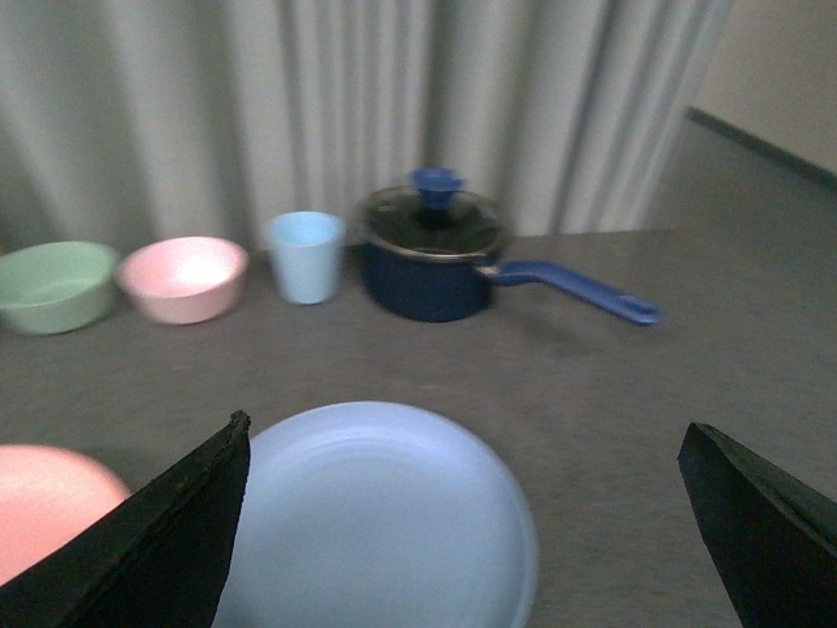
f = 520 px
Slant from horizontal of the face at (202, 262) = 53 deg
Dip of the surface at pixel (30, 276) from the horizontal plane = 59 deg
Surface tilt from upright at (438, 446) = 54 deg
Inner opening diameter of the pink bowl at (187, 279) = 11.1 centimetres
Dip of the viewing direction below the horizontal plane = 37 deg
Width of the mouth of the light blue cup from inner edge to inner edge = 7.4 centimetres
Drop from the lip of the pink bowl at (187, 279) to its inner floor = 3.8 centimetres
